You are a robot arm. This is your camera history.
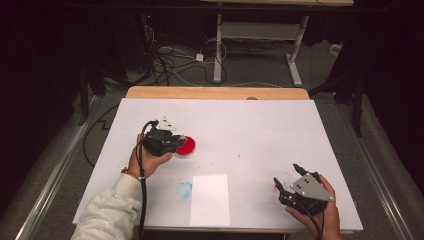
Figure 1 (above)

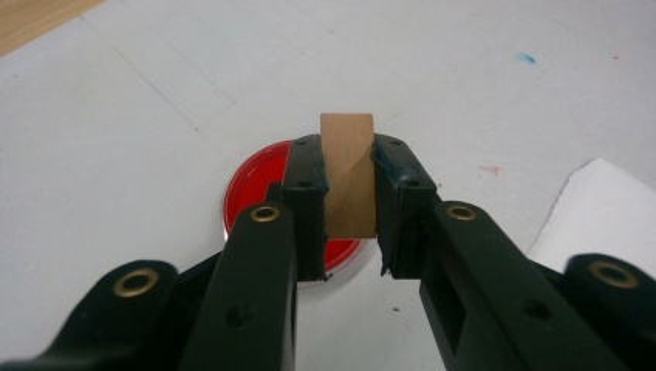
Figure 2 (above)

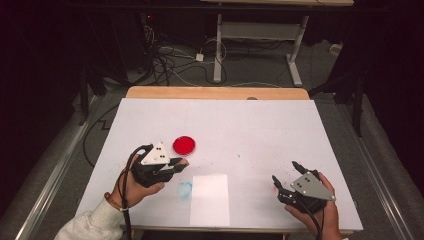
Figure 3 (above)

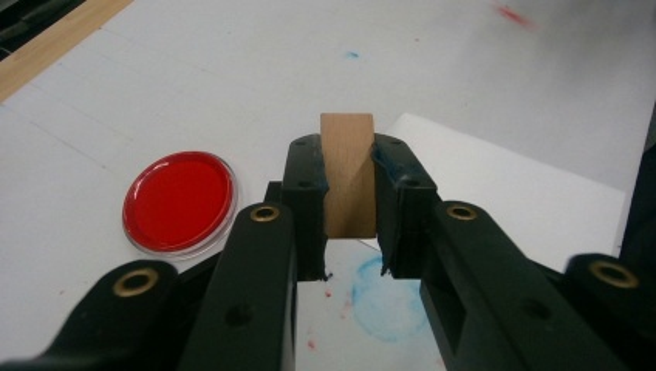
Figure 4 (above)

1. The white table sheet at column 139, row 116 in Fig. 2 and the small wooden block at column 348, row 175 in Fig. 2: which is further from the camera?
The white table sheet
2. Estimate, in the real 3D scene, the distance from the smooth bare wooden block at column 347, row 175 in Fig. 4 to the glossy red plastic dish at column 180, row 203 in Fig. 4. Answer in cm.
16.5 centimeters
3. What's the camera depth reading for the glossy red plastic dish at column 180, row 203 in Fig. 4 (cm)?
22.8 centimeters
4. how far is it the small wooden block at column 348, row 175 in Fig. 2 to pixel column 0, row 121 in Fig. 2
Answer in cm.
25.2 centimeters
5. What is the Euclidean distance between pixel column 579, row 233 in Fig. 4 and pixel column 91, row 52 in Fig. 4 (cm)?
44.9 centimeters
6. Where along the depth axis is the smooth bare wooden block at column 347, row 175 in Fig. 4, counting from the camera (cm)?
10.3 centimeters
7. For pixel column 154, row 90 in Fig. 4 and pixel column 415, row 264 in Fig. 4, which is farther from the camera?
Pixel column 154, row 90 in Fig. 4
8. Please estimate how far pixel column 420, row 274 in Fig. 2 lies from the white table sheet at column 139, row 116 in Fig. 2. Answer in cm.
20.8 centimeters
